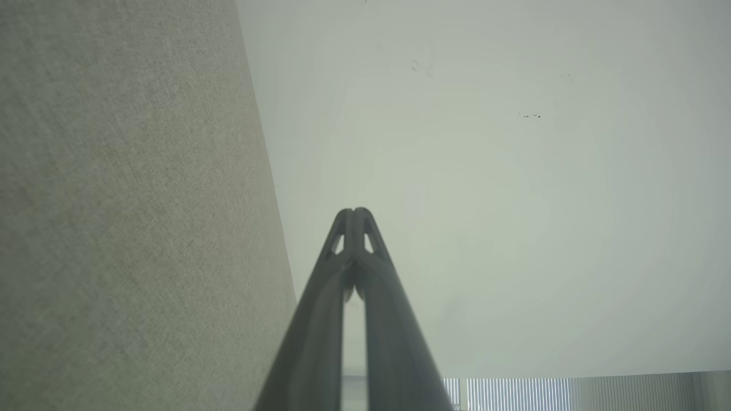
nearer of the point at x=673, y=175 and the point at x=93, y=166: point at x=93, y=166
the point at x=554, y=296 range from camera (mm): 890
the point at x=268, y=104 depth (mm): 564
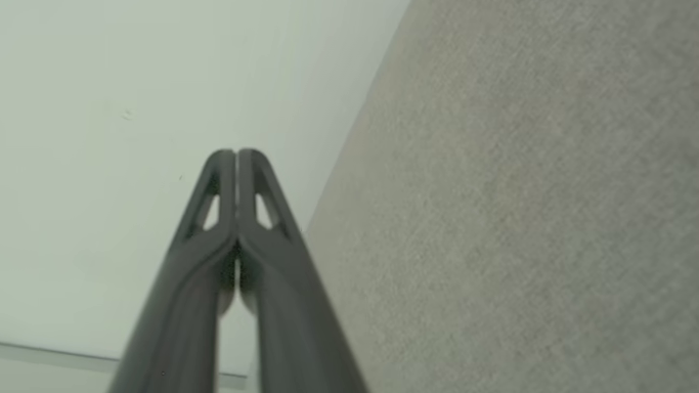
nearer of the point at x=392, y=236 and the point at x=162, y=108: point at x=392, y=236
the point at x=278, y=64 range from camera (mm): 626
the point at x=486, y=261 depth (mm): 256
